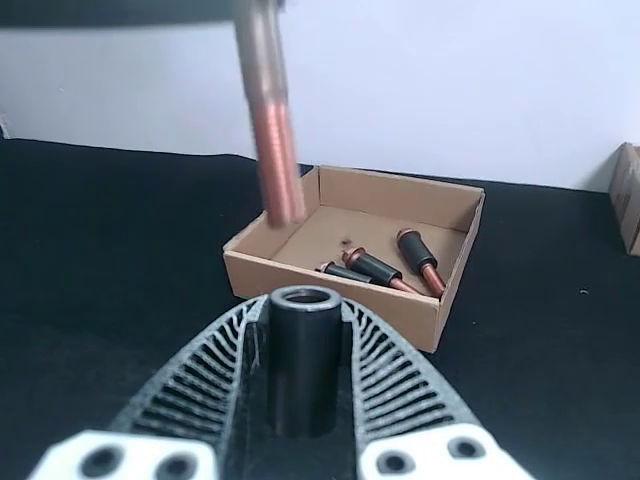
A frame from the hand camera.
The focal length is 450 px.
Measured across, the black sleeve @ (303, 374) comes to 2 cm.
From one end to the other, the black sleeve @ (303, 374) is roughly 4 cm.
